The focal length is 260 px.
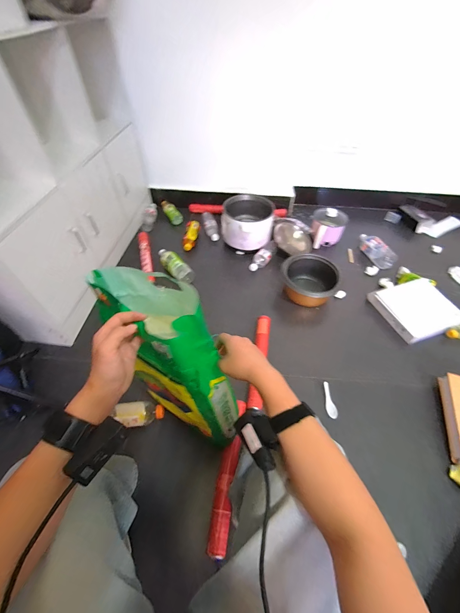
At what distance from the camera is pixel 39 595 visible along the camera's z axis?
274 millimetres

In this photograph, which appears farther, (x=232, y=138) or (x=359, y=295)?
(x=232, y=138)

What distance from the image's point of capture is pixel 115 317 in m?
0.39

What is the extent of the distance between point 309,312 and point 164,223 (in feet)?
3.23

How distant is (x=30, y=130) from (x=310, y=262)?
1028mm

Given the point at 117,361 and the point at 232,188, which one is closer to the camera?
the point at 117,361

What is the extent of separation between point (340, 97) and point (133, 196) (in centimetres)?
129.3

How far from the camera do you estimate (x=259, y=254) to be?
1278 millimetres

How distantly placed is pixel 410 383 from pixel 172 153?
1.63m

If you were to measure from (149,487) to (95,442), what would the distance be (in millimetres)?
546

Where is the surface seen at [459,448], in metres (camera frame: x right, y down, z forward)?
(0.671, 0.416, 0.748)

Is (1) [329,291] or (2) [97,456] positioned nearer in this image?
(2) [97,456]

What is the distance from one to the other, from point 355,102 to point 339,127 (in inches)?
4.97

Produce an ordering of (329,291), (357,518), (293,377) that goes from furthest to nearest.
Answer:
1. (329,291)
2. (293,377)
3. (357,518)

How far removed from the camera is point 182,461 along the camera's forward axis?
2.456 ft

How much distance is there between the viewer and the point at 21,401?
2.801ft

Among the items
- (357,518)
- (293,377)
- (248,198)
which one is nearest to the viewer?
(357,518)

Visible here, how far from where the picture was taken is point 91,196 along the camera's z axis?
3.361 feet

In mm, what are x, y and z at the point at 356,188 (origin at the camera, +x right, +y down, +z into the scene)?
(838, -781, 1743)

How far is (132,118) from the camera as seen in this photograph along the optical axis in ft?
4.20

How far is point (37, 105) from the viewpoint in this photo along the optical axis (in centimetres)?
93.1

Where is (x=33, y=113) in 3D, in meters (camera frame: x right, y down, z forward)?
(-0.690, -0.676, 0.935)

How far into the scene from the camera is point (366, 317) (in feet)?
3.71
